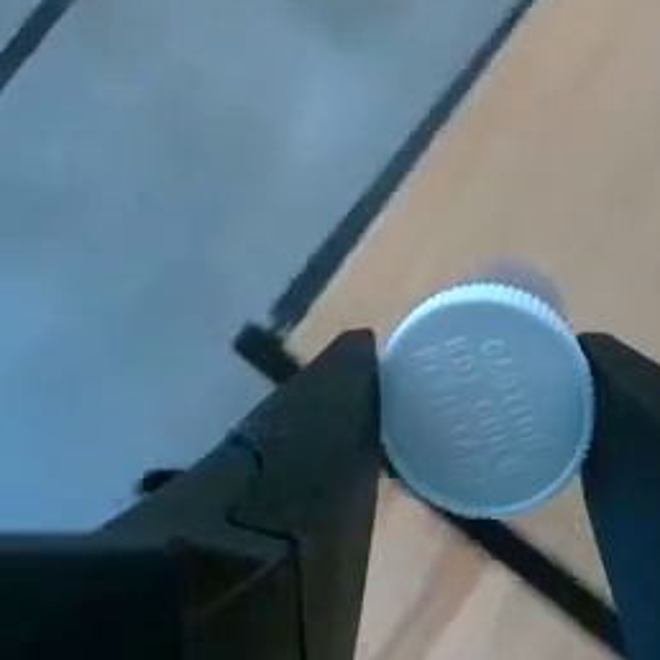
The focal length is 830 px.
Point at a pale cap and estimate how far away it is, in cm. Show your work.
Position in the image: (487, 402)
Opposite edges: (431, 296), (536, 507)
Apparent size = √((536 − 431)² + (507 − 296)²) = 236 px
Real size ≈ 2.7 cm
Depth = focal length × real size ÷ apparent size = 830 × 2.7 ÷ 236 = 9.5 cm
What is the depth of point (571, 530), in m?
0.26
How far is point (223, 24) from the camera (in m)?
1.56
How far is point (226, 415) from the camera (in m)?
1.33
